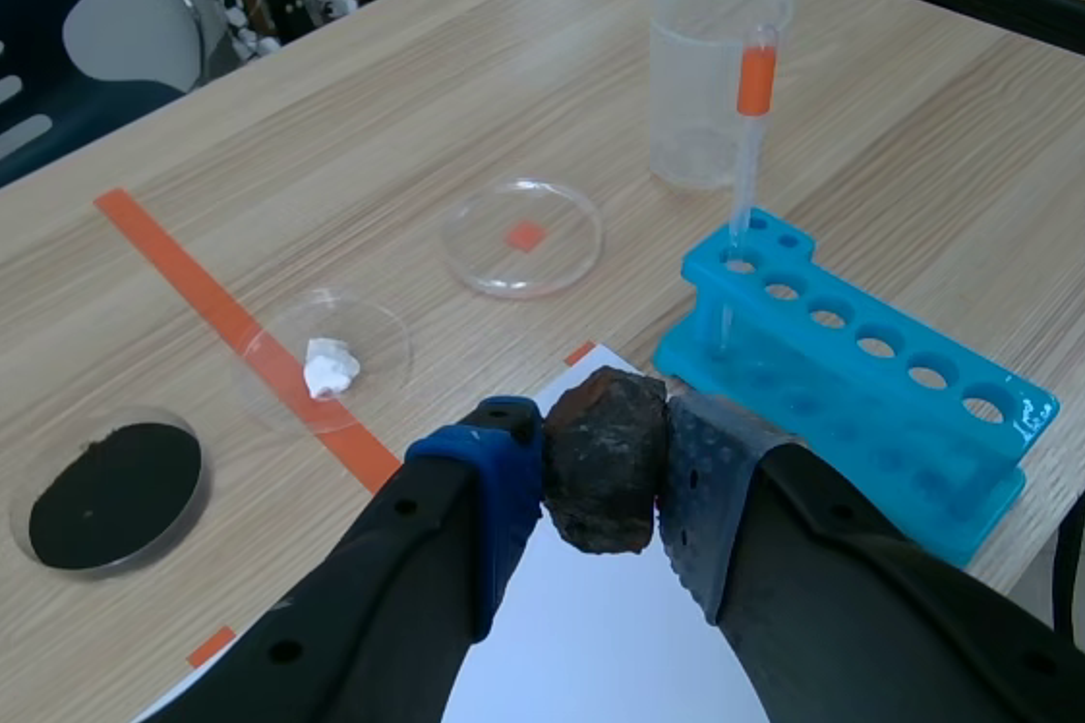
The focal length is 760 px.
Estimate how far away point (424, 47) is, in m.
0.561
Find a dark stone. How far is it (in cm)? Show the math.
Position in the image: (606, 432)
Opposite edges: (605, 368), (605, 551)
Apparent size = 551 - 368 = 183 px
True size ~ 3.6 cm
Distance = focal length * true size / apparent size = 760 * 3.6 / 183 = 15.0 cm
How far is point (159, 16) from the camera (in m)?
1.232
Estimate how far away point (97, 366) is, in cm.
39.9
